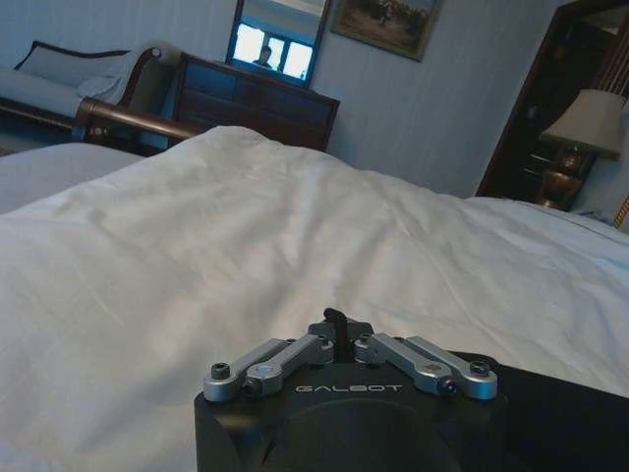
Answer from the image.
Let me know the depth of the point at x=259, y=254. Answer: 0.429 m.
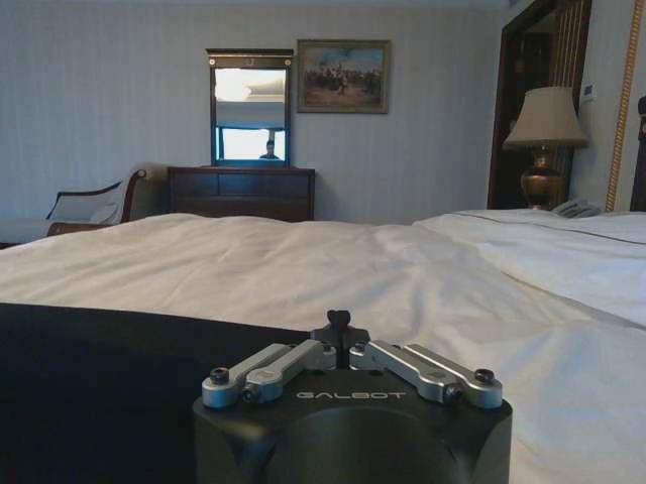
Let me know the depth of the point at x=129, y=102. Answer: 3.477 m.
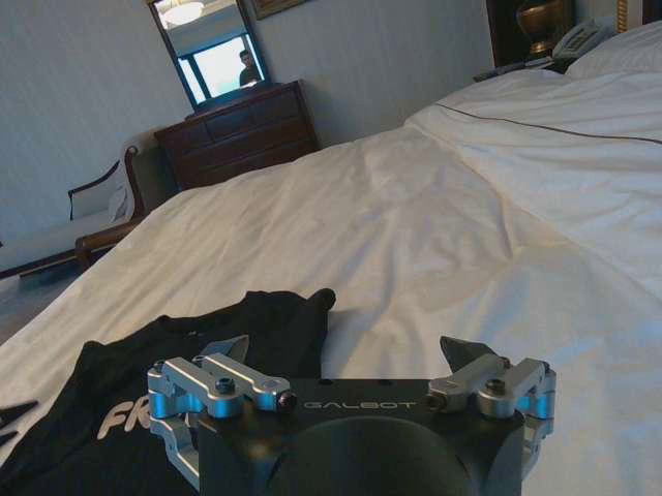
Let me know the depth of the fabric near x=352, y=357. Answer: 0.501 m.
